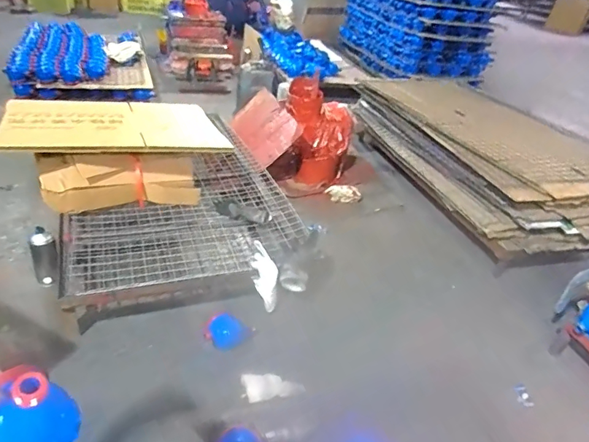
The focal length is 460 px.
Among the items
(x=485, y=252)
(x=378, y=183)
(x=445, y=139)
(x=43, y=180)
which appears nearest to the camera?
(x=43, y=180)

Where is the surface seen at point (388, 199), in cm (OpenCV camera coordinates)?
(38.9, -8.7, 190.5)

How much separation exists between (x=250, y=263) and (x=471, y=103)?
4.160ft

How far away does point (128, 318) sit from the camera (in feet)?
4.110

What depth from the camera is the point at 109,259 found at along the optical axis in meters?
1.265

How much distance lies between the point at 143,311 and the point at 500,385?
97.7 centimetres

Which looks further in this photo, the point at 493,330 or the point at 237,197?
the point at 237,197

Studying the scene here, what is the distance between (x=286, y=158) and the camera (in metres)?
1.987

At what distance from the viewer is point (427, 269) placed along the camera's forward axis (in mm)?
1614

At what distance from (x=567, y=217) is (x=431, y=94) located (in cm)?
84.6

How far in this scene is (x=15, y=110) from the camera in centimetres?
147.8

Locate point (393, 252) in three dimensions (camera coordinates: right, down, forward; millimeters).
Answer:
(360, 115, 1677)

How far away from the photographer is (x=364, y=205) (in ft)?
6.147

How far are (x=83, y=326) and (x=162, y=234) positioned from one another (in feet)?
1.100

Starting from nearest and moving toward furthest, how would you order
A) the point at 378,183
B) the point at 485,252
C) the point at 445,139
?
the point at 485,252 < the point at 445,139 < the point at 378,183

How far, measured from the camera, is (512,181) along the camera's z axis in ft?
4.886

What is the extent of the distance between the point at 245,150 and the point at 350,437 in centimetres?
124.5

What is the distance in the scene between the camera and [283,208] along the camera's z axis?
1.570 m

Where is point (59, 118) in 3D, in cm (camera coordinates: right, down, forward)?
(-75.5, -32.8, 148.2)

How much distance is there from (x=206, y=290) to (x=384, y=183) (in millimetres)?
1004

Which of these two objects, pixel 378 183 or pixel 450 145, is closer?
pixel 450 145

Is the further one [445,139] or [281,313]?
[445,139]

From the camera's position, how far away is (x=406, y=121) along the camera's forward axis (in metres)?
1.979
